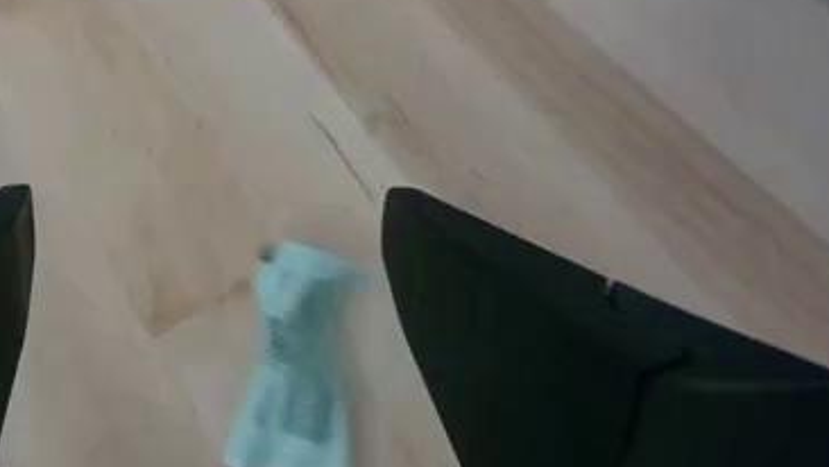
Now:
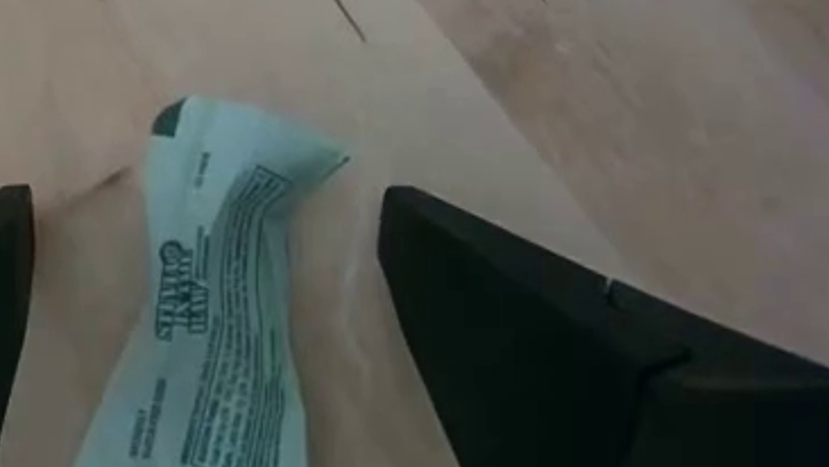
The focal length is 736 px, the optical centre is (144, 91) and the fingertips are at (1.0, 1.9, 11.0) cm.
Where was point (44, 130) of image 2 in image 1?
[203, 257]
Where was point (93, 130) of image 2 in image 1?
[229, 258]
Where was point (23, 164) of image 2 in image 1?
[194, 277]
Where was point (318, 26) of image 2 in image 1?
[352, 200]
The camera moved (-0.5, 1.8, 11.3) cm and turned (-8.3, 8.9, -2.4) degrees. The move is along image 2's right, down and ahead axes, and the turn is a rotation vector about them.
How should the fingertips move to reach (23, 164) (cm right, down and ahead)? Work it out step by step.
Match in image 1: (194, 277)
Lens distortion: too large to triangulate
Depth by eye ≈ 12.4 cm
Right of the camera = (x - centre x) · depth / focal length = (23 - 144) · 12.4 / 736 = -2.0 cm
Down from the camera = (y - centre y) · depth / focal length = (164 - 91) · 12.4 / 736 = 1.2 cm
From the fingertips = (right, down, depth) - fingertips = (-2.0, 1.2, 12.4) - (1.0, 1.9, 11.0) = (-3.0, -0.7, 1.4) cm
Between the fingers? no
